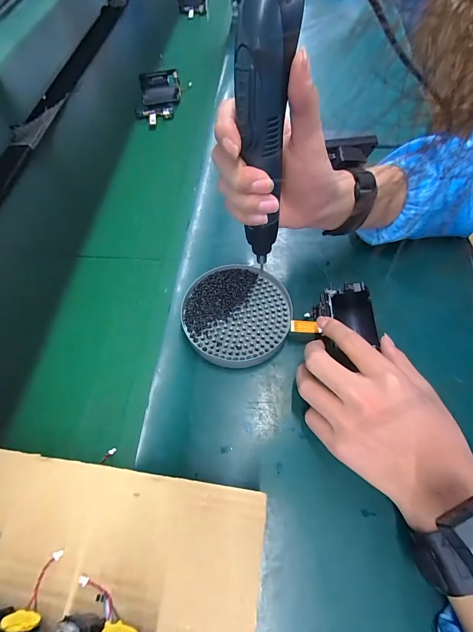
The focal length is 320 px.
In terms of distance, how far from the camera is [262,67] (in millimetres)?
198

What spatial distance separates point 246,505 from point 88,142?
0.760 metres

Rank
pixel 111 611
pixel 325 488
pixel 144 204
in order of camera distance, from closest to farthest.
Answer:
1. pixel 111 611
2. pixel 325 488
3. pixel 144 204

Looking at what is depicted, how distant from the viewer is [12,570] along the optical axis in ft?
0.706

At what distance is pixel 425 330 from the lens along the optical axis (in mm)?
359

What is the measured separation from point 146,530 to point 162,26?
118.6 cm

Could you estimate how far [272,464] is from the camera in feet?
0.928

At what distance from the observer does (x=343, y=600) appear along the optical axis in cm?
24.4

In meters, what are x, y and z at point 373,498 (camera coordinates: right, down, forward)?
(0.114, 0.152, 0.270)

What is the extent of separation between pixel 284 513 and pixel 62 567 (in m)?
0.163

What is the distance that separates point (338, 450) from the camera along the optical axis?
0.252 m

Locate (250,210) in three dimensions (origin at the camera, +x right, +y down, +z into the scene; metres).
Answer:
(0.011, -0.087, 0.266)

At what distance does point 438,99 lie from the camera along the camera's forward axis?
686 millimetres

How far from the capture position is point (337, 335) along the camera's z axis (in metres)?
0.282

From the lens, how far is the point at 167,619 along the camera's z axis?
7.77 inches

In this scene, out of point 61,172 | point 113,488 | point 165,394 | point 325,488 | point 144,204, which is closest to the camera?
point 113,488

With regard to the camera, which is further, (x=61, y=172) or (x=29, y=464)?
(x=61, y=172)

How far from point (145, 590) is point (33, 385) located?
243 millimetres

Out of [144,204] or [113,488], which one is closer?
[113,488]

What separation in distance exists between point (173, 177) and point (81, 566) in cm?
46.0

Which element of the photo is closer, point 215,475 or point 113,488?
point 113,488

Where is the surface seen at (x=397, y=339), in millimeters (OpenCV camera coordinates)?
(174, 26, 349)

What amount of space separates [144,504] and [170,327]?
0.175 meters
